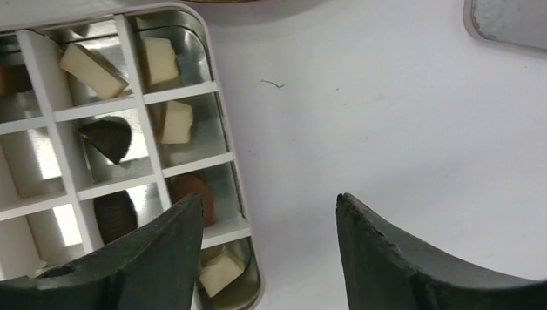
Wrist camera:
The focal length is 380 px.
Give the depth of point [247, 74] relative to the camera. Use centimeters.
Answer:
26.3 centimeters.
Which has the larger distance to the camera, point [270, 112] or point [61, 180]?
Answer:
Point [270, 112].
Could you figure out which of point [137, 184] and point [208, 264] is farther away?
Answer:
Point [208, 264].
